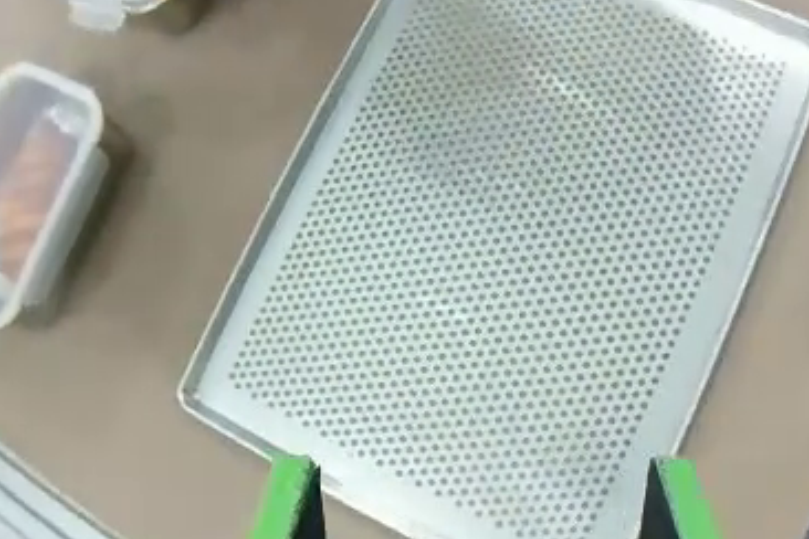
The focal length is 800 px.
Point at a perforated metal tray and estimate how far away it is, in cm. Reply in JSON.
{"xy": [520, 250], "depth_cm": 50.3}
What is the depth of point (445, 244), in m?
0.512
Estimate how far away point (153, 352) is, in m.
0.533
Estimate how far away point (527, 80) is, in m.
0.527
